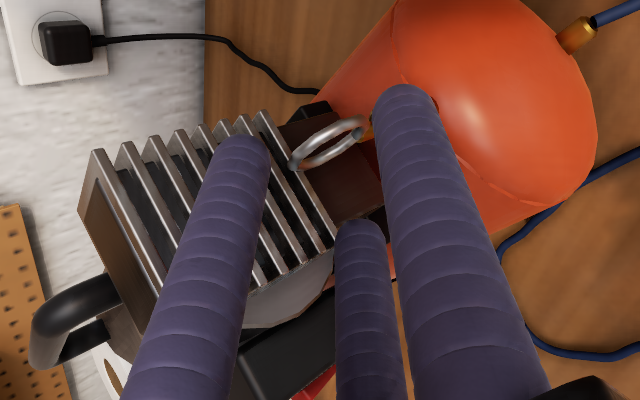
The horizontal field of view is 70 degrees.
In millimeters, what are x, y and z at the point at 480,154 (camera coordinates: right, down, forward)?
(65, -18, 183)

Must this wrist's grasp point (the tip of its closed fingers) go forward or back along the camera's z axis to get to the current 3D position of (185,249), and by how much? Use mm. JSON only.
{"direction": "back", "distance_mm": 48}

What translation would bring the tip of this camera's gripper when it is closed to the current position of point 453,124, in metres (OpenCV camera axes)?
(0.049, -0.019, 0.041)

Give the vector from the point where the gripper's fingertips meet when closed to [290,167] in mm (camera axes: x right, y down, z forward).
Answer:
(-14, 1, 9)

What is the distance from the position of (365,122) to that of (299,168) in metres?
0.03

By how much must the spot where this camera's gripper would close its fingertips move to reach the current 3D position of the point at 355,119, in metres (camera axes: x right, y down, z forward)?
(0.007, -0.014, 0.001)

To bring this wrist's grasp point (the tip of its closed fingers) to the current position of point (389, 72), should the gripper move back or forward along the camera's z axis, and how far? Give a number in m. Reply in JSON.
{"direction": "forward", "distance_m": 0.057}

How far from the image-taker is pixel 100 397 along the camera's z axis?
2.474 ft

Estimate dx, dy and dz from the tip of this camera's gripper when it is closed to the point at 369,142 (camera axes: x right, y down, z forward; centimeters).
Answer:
(1.9, -1.5, 7.2)

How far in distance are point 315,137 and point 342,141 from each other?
2.7cm

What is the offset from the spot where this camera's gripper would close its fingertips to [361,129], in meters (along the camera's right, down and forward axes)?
(0.010, -0.013, 0.013)

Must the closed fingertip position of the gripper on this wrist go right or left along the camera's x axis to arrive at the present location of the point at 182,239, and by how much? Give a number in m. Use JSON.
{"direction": "left", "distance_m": 0.034}

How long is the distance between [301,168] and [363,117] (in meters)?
0.03

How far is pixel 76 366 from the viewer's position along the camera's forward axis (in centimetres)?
67.8

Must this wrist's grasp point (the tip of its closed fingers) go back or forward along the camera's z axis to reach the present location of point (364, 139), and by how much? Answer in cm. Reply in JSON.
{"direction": "forward", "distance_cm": 2.1}

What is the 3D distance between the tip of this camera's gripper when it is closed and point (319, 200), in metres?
0.03

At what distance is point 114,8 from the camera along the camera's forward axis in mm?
457

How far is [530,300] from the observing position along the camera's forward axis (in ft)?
1.13

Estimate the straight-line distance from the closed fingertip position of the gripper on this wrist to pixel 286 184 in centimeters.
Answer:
3.1

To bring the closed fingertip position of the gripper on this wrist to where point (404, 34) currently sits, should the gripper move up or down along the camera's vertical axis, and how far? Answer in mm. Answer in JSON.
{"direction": "up", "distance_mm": 59}
